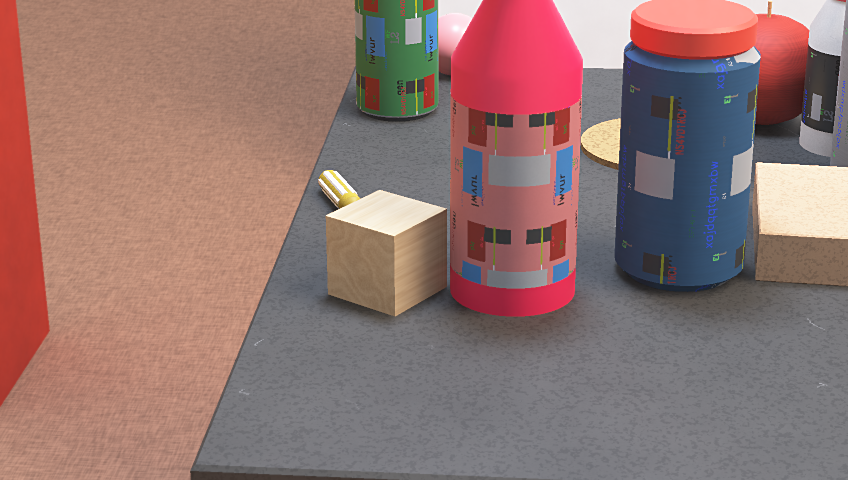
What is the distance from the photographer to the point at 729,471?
677mm

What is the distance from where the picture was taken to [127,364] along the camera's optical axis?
2475 mm

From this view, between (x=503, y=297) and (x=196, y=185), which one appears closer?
(x=503, y=297)

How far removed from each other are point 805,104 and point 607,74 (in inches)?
7.13

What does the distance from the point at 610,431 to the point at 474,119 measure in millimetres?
163

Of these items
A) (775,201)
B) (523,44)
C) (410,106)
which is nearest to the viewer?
(523,44)

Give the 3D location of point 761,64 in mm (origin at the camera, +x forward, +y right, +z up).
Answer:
(1021, 206, 107)

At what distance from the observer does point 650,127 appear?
0.80 m

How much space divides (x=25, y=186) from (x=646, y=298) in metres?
1.75

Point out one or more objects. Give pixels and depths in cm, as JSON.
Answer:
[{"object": "block", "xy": [386, 252], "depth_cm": 79.9}]

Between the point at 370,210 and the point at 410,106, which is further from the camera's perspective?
the point at 410,106

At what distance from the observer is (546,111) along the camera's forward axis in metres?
0.77

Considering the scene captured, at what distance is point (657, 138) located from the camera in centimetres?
80.1

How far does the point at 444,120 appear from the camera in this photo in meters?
1.07

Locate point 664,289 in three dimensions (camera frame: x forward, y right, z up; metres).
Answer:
(0.835, 0.120, -0.025)

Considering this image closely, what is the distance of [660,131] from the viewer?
0.80 metres

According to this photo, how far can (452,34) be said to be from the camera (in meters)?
1.13

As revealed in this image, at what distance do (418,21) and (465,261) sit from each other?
0.28 metres
